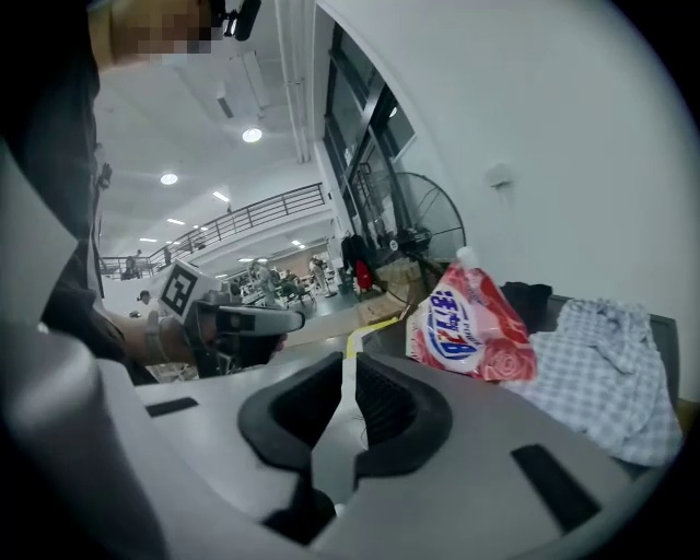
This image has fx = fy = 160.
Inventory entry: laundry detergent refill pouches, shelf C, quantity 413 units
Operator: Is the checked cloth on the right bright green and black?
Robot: No, the checked cloth is a pale blue-grey and white.
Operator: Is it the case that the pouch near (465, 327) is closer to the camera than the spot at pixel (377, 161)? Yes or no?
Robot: yes
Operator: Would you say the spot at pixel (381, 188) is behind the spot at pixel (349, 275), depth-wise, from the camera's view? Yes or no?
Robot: no
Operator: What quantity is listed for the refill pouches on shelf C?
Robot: 413 units
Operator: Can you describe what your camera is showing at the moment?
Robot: My gripper's dark jaws are in the foreground, with a red and white pouch and a checked cloth beyond them on the right. On the left is a person's arm next to a device carrying a black and white square marker. Behind is a large, bright indoor hall with a railed upper level, a big fan and people in the distance.
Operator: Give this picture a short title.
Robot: Gripper view of a pouch and checked cloth
